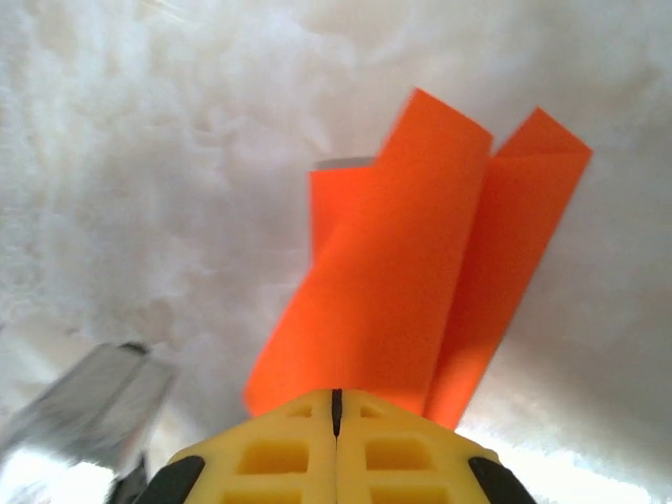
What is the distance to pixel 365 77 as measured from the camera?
12.5 centimetres

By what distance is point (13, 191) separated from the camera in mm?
377

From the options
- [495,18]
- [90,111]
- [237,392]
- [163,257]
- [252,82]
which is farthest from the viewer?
[90,111]

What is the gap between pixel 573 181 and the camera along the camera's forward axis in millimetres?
92

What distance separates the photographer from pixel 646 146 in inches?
3.31

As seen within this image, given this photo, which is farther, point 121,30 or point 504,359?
point 121,30

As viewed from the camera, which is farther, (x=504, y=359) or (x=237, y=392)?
(x=237, y=392)

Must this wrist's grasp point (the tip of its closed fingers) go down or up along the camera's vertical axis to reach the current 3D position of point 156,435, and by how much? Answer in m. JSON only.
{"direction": "down", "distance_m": 0.066}

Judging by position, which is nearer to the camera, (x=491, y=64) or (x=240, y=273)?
(x=491, y=64)

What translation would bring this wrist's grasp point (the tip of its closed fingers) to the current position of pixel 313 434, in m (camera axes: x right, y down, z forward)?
(-0.005, -0.005, -0.023)

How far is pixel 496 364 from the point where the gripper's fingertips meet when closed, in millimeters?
44

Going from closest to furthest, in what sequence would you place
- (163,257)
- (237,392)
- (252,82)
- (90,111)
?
(252,82)
(237,392)
(163,257)
(90,111)

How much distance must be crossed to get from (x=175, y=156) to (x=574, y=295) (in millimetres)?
176

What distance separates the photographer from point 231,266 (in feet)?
0.577

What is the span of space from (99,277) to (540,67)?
0.270 metres

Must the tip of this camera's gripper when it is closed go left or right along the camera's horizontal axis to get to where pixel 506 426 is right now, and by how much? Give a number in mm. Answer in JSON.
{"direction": "right", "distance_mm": 44}

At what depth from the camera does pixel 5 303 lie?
0.428 metres

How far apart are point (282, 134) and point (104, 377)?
0.096m

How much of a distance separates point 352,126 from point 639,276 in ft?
0.283

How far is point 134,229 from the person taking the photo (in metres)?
0.229

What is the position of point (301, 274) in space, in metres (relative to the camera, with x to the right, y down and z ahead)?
(-0.012, 0.007, 0.150)

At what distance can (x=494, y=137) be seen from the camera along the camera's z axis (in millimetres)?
103

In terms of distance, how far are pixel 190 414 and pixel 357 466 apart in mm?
172

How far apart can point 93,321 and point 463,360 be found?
26.1cm

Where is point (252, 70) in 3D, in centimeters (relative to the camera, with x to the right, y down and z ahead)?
(-3.2, -7.1, 15.7)

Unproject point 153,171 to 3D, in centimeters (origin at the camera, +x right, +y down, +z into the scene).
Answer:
(-9.4, -4.4, 21.1)

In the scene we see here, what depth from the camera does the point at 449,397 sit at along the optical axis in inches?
4.42
